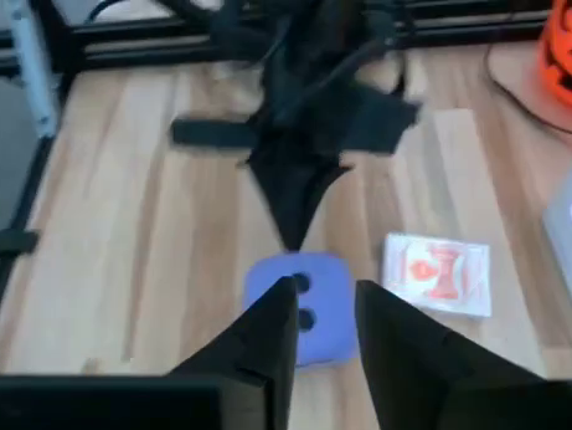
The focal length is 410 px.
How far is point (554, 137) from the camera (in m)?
0.438
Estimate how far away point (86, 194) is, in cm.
44.8
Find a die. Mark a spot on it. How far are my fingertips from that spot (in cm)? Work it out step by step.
Where the fingertips would meet: pixel (328, 294), depth ≈ 10.9 cm
Die: pixel (319, 320), depth ≈ 28.6 cm
Ahead = object depth - fingertip depth = 28.6 - 10.9 = 17.7 cm
Right of the fingertips ≈ 1.1 cm
Down from the fingertips ≈ 4.8 cm
Straight-line distance = √(ahead² + right² + down²) = √(17.7² + 1.1² + 4.8²) = 18.4 cm
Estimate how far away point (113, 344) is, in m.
0.368
